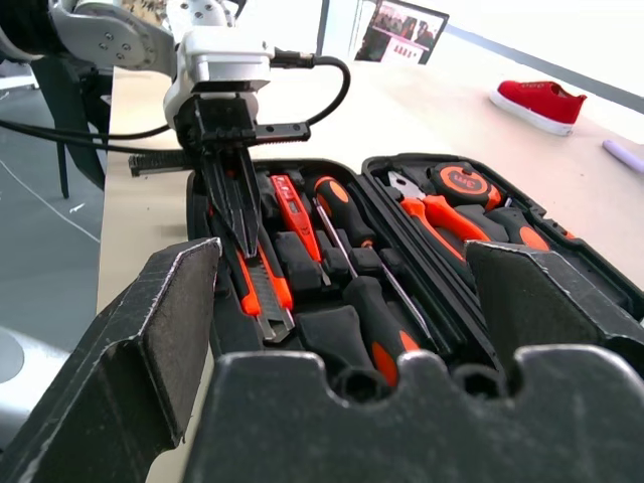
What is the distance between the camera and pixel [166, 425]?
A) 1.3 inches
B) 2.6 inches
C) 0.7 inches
B)
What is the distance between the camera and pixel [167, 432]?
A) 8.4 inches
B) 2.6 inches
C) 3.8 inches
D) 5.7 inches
B)
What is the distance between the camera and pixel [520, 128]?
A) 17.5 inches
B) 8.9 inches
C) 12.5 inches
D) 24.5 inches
D)
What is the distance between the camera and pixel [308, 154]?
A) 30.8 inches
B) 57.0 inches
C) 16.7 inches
C)
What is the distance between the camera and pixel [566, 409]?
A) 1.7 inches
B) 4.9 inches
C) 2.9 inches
A)
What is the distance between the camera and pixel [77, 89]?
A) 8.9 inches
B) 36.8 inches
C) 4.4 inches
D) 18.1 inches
B)
